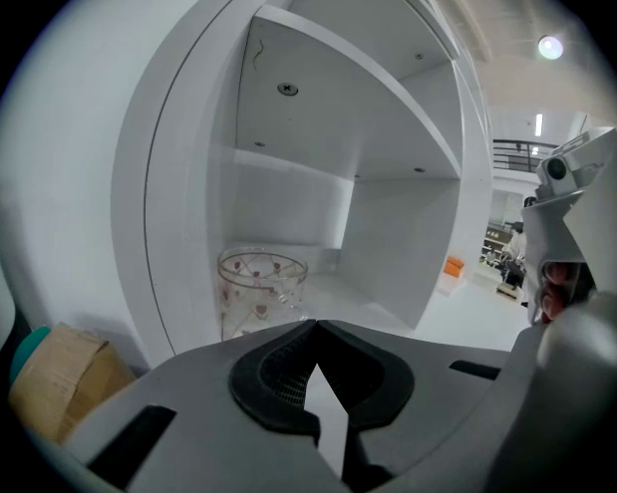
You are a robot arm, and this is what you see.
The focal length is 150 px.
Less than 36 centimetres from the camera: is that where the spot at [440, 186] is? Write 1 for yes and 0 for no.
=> 1
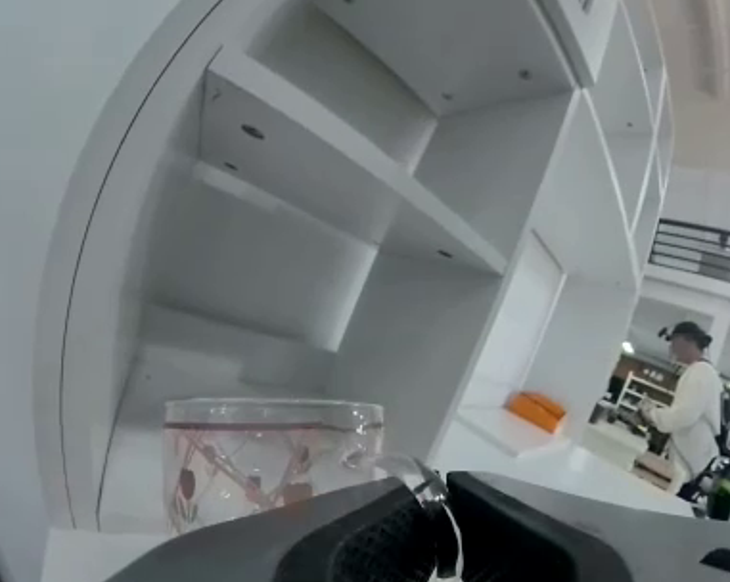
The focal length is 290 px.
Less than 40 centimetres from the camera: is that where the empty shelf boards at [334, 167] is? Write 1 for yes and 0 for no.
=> 1
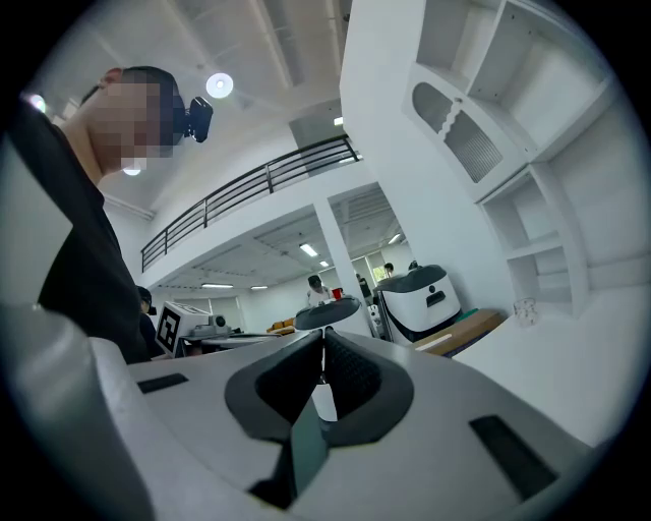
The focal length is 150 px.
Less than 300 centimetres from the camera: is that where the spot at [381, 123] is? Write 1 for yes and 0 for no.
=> 1
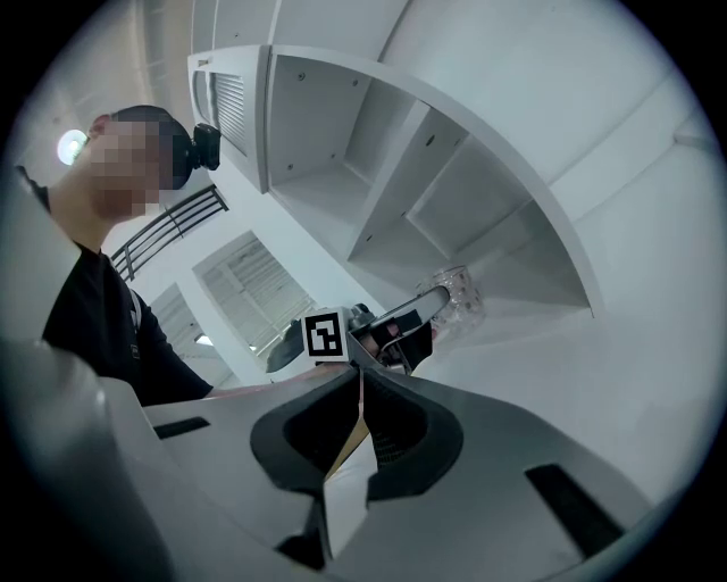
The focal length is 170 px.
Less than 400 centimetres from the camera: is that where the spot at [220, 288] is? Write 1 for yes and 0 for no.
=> 1
